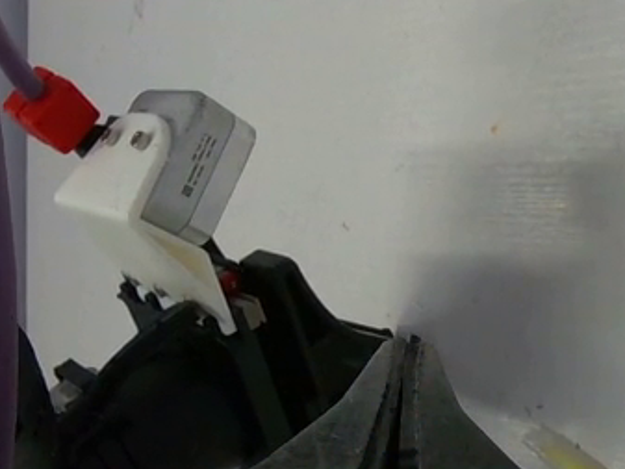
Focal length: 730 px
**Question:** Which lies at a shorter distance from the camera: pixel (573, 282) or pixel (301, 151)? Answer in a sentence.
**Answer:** Pixel (573, 282) is nearer the lens.

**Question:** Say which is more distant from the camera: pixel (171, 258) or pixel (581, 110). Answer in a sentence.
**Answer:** It would be pixel (581, 110).

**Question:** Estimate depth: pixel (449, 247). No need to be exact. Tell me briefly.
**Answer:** 33 centimetres.

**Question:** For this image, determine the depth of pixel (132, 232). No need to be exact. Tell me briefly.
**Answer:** Roughly 22 centimetres.

